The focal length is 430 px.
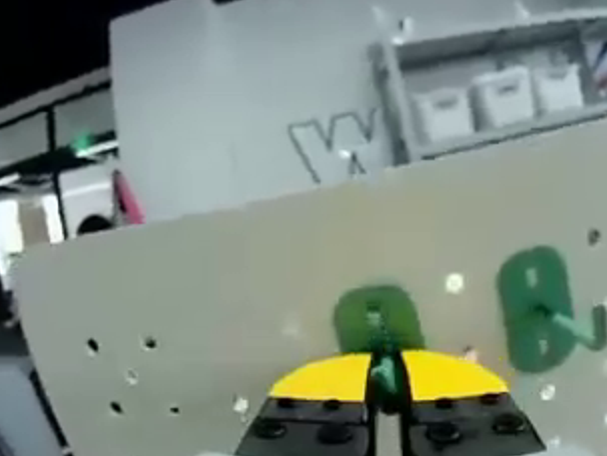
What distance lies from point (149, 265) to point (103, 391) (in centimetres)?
5.8

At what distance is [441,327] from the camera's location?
126 millimetres

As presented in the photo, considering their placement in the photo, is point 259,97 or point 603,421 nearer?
point 603,421

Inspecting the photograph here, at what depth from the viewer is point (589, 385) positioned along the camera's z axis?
0.123 metres

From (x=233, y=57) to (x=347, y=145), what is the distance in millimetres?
946

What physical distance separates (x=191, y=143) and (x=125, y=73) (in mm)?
719

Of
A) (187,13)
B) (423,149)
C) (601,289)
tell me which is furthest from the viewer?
(187,13)

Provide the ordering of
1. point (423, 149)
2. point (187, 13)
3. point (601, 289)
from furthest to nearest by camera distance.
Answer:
point (187, 13)
point (423, 149)
point (601, 289)

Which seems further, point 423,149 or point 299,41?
point 299,41

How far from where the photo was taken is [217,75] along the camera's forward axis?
253.5 cm

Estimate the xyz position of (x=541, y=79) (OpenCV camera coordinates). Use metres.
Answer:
(1.194, -0.730, 1.803)

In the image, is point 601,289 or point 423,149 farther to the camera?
point 423,149

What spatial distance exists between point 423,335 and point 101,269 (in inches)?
4.27

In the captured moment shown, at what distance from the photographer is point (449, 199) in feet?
0.400

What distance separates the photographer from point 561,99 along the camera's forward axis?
182.7 cm

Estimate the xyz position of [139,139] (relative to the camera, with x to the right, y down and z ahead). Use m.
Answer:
(-1.081, -0.530, 2.581)

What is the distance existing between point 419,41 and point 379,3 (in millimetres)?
753

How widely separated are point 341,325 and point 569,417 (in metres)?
0.094

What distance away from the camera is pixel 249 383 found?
134mm

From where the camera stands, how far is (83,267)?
137mm

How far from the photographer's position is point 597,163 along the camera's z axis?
11.6 cm

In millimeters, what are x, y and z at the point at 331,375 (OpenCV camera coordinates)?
(6, 36, 99)

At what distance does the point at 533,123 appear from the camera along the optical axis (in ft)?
5.971
